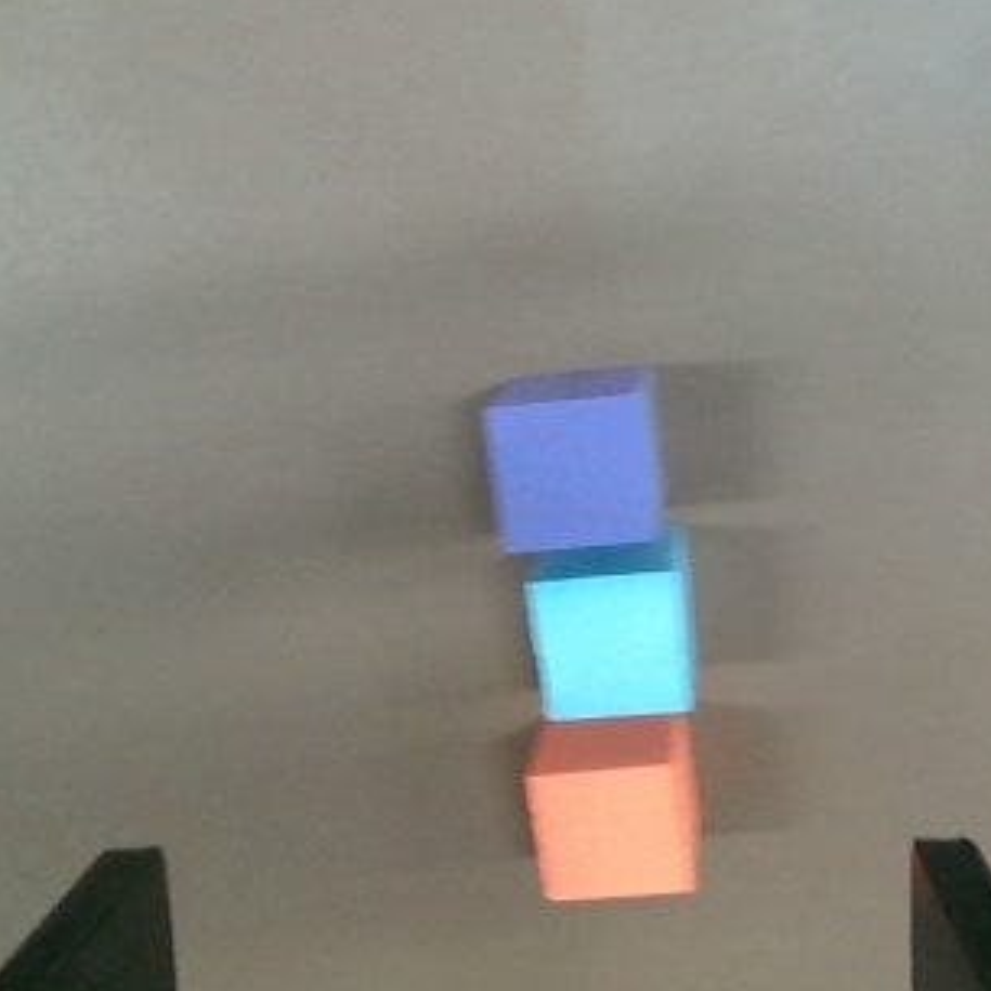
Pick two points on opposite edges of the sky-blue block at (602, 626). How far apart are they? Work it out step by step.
Physical size ~ 6.6 cm
Endpoints: (529, 632), (691, 620)
Size in pixels = sqrt((691 - 529)**2 + (632 - 620)**2) = 162 px
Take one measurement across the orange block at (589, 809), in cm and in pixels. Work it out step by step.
Physical size ~ 7.1 cm
Endpoints: (530, 813), (695, 803)
Size in pixels = sqrt((695 - 530)**2 + (813 - 803)**2) = 165 px
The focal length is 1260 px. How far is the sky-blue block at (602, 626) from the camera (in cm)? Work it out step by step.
Distance = focal length * physical size / size in pixels = 1260 * 6.6 / 162 = 51.3 cm
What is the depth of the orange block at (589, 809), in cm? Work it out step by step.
Distance = focal length * physical size / size in pixels = 1260 * 7.1 / 165 = 54.2 cm
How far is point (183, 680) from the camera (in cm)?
59.6
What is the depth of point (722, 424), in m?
0.542
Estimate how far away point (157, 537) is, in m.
0.579
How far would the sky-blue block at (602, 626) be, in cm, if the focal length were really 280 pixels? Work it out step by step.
Distance = focal length * physical size / size in pixels = 280 * 6.6 / 162 = 11.4 cm
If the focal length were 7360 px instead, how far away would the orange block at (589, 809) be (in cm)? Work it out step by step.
Distance = focal length * physical size / size in pixels = 7360 * 7.1 / 165 = 316.7 cm
